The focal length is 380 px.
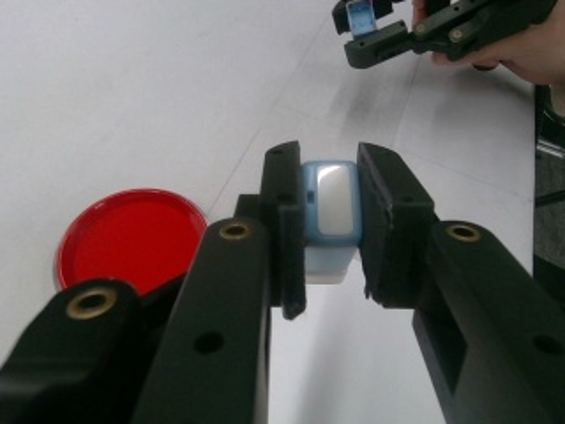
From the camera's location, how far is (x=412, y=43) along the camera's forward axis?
9.33 inches

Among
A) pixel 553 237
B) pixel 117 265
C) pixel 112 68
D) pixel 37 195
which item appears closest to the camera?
pixel 117 265

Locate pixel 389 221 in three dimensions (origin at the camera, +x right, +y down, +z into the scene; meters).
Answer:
(0.024, 0.002, 0.084)

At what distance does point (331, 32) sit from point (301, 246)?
306 mm

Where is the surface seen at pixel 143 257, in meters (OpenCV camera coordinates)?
(-0.071, 0.023, 0.202)

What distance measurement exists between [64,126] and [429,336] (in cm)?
26.0

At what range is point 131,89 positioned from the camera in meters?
0.280

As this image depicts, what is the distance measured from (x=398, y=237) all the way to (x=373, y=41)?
0.629ft

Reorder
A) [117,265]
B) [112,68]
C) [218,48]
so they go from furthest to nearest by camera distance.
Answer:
1. [218,48]
2. [112,68]
3. [117,265]

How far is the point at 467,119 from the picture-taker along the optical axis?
0.984 feet

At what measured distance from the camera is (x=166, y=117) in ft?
0.881

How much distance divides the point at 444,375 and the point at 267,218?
49 mm

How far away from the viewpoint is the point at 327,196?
0.105m

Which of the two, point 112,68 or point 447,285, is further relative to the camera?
point 112,68

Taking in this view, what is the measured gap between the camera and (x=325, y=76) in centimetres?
30.8

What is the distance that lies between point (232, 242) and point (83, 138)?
0.218 m

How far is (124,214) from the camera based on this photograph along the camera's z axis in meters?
0.213

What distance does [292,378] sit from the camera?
7.43 inches

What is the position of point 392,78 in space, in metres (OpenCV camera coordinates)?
(0.093, -0.112, 0.317)

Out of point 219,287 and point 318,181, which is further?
point 318,181

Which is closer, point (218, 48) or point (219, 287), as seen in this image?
point (219, 287)

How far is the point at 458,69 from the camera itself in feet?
1.094

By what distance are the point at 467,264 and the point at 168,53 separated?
296 millimetres
